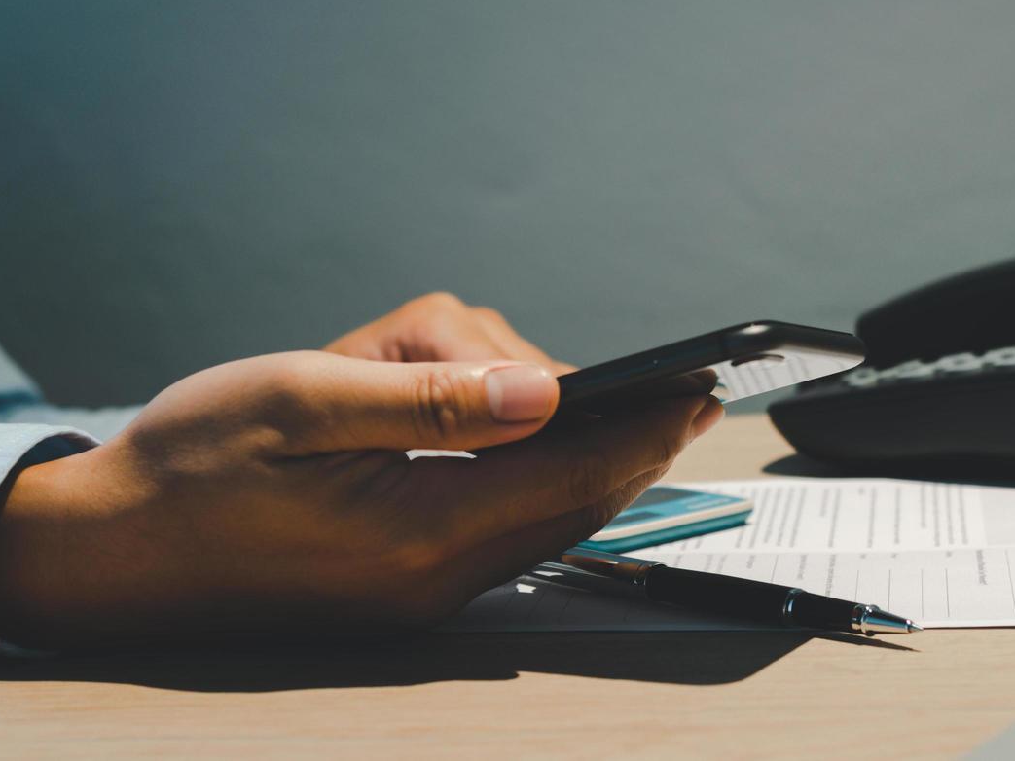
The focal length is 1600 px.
From this photo, how wide is the black pen at (722, 593) in inches?
0.5
What's the straight distance from the paper document at (932, 560) over to the black smartphone at (711, 367) in inches?
6.4
Between the black smartphone at (711, 367) and the pen clip at (609, 565), which is nearer the lens?
black smartphone
